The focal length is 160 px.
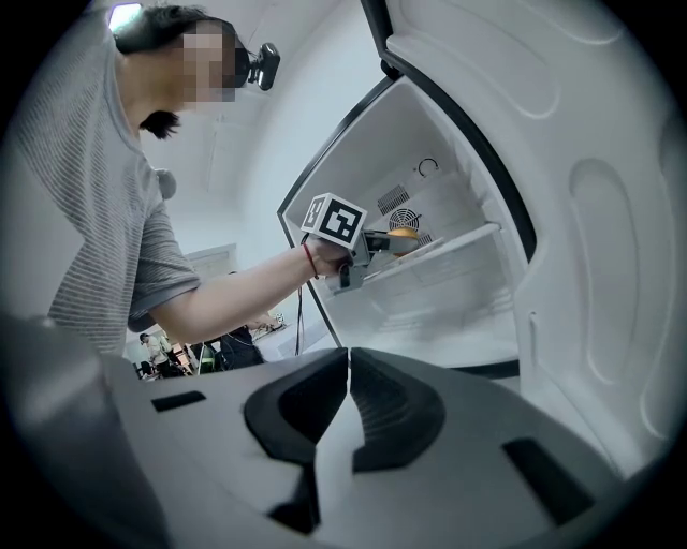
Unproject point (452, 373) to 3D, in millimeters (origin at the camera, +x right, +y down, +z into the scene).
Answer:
(53, 50, 64)

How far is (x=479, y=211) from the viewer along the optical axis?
26.6cm

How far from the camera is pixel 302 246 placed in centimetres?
25.1

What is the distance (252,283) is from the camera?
0.227 m

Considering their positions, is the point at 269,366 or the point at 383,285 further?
the point at 383,285

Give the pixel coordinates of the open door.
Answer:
(601, 280)

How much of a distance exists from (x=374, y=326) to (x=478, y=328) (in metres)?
0.275

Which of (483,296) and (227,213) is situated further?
(227,213)

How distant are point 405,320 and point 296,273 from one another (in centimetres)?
34.4

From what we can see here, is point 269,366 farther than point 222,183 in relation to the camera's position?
No

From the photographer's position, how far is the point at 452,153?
196 millimetres

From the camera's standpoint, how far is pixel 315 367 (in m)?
0.079

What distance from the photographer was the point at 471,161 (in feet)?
0.446

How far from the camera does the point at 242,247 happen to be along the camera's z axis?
2158mm

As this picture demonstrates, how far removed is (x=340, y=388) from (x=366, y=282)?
0.249 m

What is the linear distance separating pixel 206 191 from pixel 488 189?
326.5cm

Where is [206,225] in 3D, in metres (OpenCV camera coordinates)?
(-2.033, -0.679, 1.891)

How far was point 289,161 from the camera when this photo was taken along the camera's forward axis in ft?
3.969
